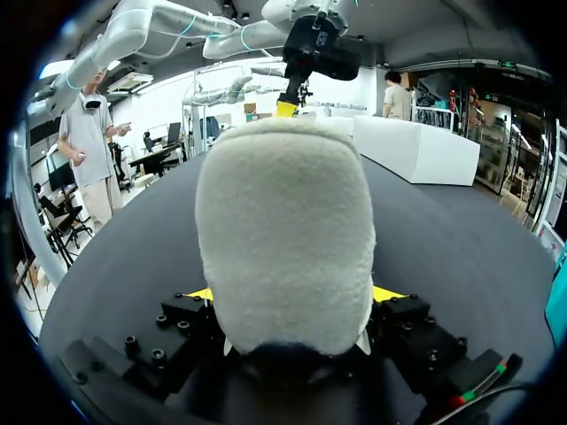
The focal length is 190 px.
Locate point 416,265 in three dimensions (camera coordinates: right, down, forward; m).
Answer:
(0.123, 0.048, 0.158)

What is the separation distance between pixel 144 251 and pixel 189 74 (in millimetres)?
5315

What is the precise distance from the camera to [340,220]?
57 mm

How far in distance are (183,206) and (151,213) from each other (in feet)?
0.222

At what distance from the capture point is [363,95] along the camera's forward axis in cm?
368.8

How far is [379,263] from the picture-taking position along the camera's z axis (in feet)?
0.543

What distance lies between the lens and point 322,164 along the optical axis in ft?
0.178

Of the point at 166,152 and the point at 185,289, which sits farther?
the point at 166,152

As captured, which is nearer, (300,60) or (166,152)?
(300,60)

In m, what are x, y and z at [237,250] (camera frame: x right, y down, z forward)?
(-0.019, 0.010, 0.056)

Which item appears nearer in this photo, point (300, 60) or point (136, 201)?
point (300, 60)

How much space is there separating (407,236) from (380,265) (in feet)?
0.226

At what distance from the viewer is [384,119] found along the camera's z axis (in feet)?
1.370

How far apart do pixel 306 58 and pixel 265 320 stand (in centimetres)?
27.7

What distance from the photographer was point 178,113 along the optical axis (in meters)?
3.489

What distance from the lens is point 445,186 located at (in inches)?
14.36

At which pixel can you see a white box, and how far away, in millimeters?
(416, 146), 322 millimeters

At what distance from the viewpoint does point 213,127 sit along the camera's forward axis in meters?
2.994
